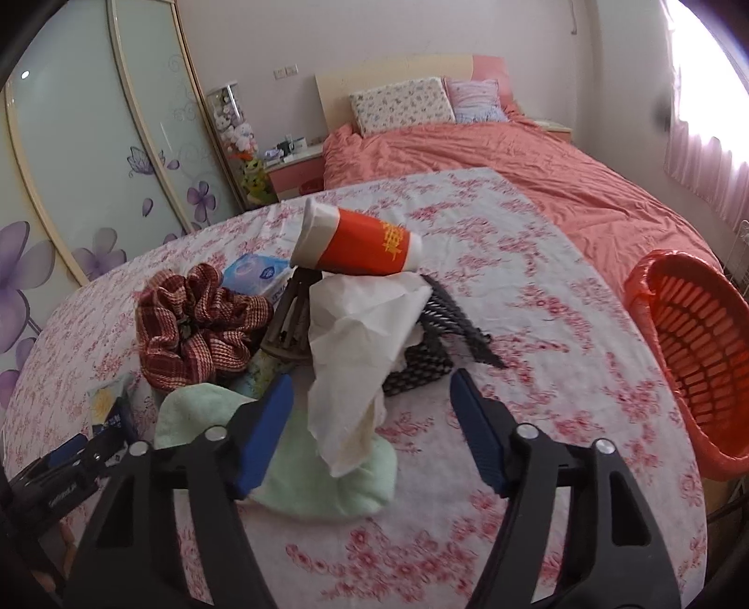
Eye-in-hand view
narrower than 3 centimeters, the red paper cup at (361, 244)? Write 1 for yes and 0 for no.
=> 0
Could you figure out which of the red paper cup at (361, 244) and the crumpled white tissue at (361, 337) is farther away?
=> The red paper cup, by depth.
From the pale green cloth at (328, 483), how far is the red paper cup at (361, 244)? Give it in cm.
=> About 13.8 centimeters apart.
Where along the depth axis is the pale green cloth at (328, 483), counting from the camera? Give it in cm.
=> It's 12.3 centimeters away.
